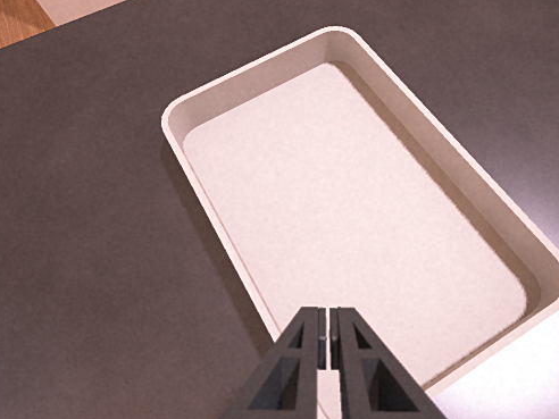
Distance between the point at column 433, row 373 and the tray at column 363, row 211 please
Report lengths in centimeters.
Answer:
around 9 cm
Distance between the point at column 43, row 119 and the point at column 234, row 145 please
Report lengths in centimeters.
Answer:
around 13 cm
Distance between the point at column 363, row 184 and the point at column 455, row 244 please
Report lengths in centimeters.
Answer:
around 6 cm
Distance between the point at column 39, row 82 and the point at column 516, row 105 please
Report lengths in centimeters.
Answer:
around 32 cm
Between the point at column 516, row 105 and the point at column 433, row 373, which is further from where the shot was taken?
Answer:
the point at column 516, row 105
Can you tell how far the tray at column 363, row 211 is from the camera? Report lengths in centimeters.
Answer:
around 22 cm
